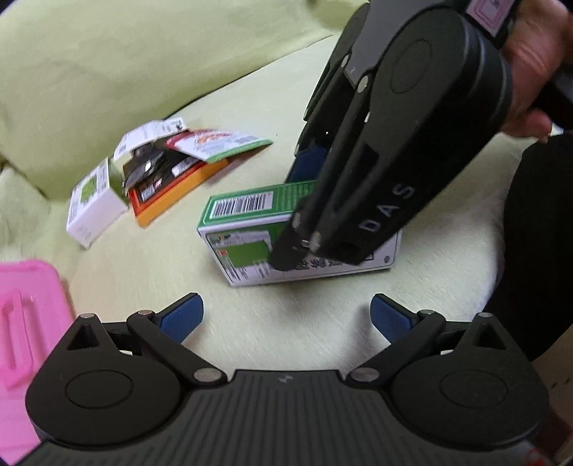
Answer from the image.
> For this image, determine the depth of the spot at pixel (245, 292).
Close to 18.3 cm.
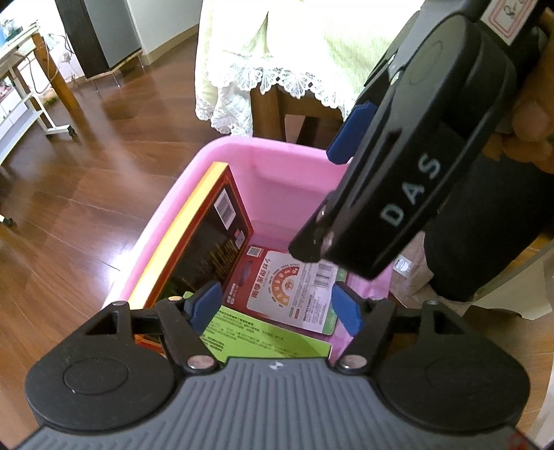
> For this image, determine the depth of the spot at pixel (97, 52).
Close to 94.7 cm.
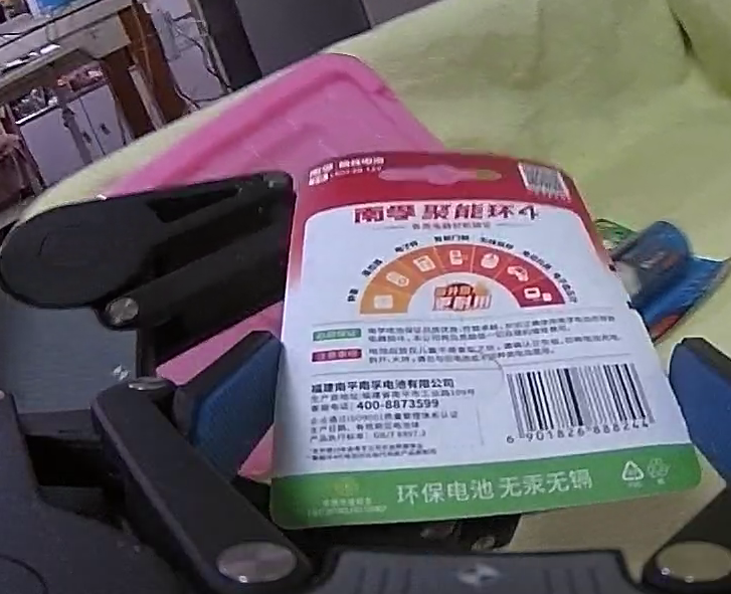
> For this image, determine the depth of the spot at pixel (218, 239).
Close to 19.7 cm.
